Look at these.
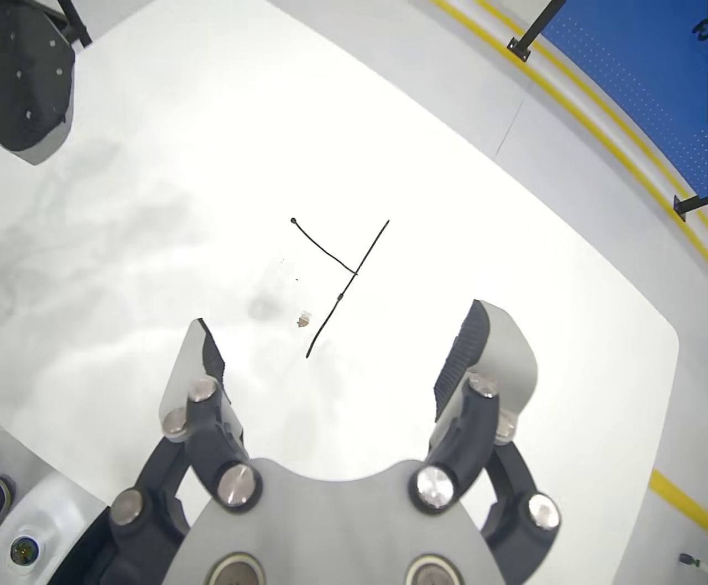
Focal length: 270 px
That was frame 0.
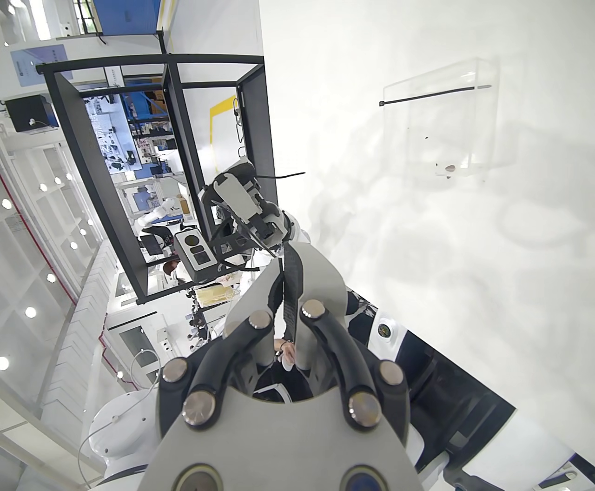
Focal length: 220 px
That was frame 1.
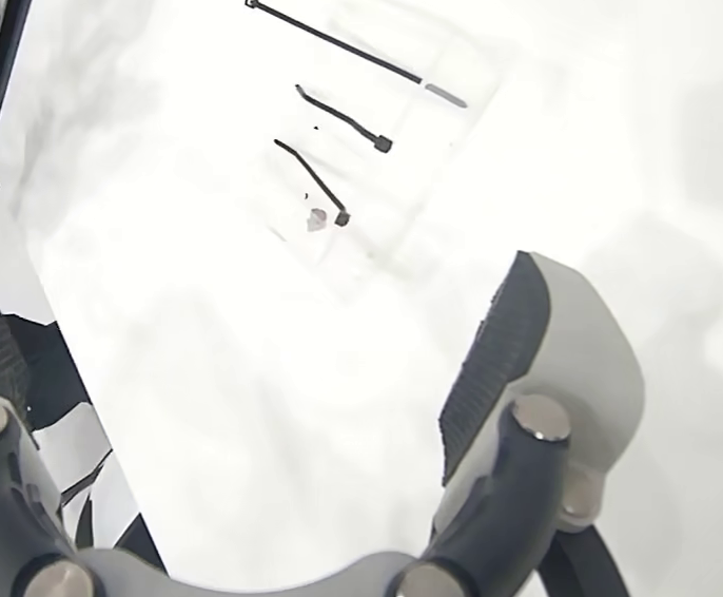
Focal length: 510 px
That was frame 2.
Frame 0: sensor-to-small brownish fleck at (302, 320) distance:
29.0 cm
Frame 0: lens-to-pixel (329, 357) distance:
28.8 cm
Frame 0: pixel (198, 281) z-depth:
27.6 cm
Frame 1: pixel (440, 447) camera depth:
57.2 cm
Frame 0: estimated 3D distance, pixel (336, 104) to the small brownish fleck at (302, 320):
29.5 cm
